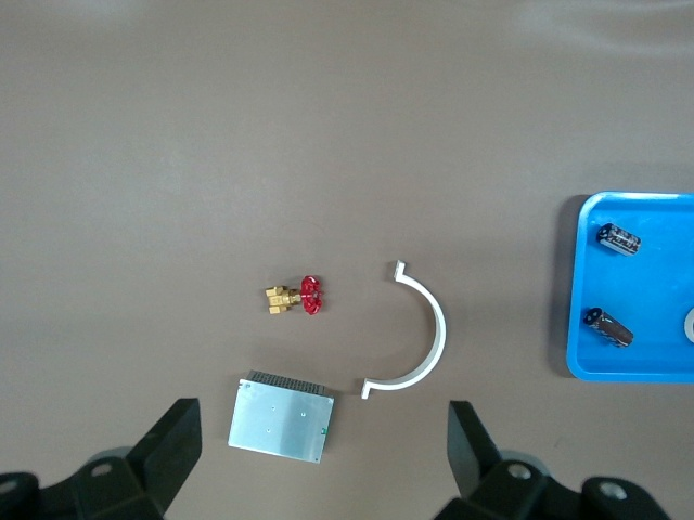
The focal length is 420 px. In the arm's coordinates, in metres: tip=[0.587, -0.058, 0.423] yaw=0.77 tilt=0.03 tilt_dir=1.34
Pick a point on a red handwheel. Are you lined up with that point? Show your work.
Red handwheel: pixel (309, 293)
Where the gripper would land: (336, 287)
Gap right in the image ≈ -0.035 m
Gap up in the image ≈ -0.001 m
Image right, in the arm's axes = (cos(yaw), sin(yaw)) = (cos(0.77), sin(0.77)) = (0.718, 0.696)
Image up, in the arm's axes = (-sin(yaw), cos(yaw)) = (-0.696, 0.718)
Move = gap right × image right + gap up × image up = -0.035 × (0.718, 0.696) + (-0.001) × (-0.696, 0.718) = (-0.024, -0.025) m
New position = tip + move = (0.587, -0.058) + (-0.024, -0.025) = (0.563, -0.083) m
Length of the move = √((-0.024)² + (-0.025)²) = 0.035 m
Lined up (within 0.02 m)? 0.035 ≥ 0.02, so no
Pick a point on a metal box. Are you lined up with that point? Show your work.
Metal box: pixel (280, 419)
Where the gripper would land: (336, 287)
Gap right in the image ≈ -0.080 m
Gap up in the image ≈ -0.177 m
Image right, in the arm's axes = (cos(yaw), sin(yaw)) = (cos(0.77), sin(0.77)) = (0.718, 0.696)
Image up, in the arm's axes = (-sin(yaw), cos(yaw)) = (-0.696, 0.718)
Move = gap right × image right + gap up × image up = -0.080 × (0.718, 0.696) + (-0.177) × (-0.696, 0.718) = (0.066, -0.183) m
New position = tip + move = (0.587, -0.058) + (0.066, -0.183) = (0.653, -0.241) m
Length of the move = √(0.066² + (-0.183)²) = 0.195 m
Lined up (within 0.02 m)? 0.195 ≥ 0.02, so no
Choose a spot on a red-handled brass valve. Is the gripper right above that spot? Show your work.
Red-handled brass valve: pixel (283, 298)
Where the gripper would land: (336, 287)
Gap right in the image ≈ -0.071 m
Gap up in the image ≈ -0.010 m
Image right, in the arm's axes = (cos(yaw), sin(yaw)) = (cos(0.77), sin(0.77)) = (0.718, 0.696)
Image up, in the arm's axes = (-sin(yaw), cos(yaw)) = (-0.696, 0.718)
Move = gap right × image right + gap up × image up = -0.071 × (0.718, 0.696) + (-0.010) × (-0.696, 0.718) = (-0.044, -0.057) m
New position = tip + move = (0.587, -0.058) + (-0.044, -0.057) = (0.543, -0.115) m
Length of the move = √((-0.044)² + (-0.057)²) = 0.072 m
Lined up (within 0.02 m)? 0.072 ≥ 0.02, so no
